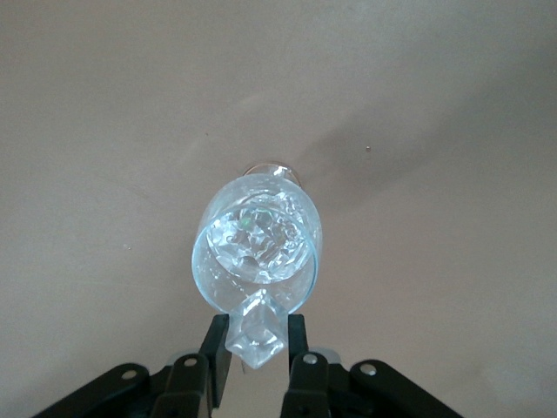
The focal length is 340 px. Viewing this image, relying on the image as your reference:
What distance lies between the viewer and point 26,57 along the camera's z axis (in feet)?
1.08

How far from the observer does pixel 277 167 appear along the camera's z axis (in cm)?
35.2

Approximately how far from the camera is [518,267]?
373mm

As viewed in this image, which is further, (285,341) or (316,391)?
(285,341)

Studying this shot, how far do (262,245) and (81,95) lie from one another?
26.3cm

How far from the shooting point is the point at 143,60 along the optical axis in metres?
0.33

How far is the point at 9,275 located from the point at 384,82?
46.6 cm

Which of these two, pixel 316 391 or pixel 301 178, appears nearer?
pixel 316 391

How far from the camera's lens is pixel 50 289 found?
1.279 feet

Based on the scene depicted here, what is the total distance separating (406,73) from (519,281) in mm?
264

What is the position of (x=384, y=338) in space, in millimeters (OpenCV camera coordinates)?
(123, 152, 397)

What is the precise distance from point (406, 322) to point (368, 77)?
0.906 ft

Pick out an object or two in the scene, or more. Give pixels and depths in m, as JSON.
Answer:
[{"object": "ice cube", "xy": [256, 328], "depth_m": 0.150}]

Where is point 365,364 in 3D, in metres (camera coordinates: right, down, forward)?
(0.028, 0.051, 0.110)

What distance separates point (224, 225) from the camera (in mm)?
217

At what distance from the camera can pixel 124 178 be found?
35.7cm

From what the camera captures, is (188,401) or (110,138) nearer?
(188,401)

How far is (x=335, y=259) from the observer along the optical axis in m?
0.38
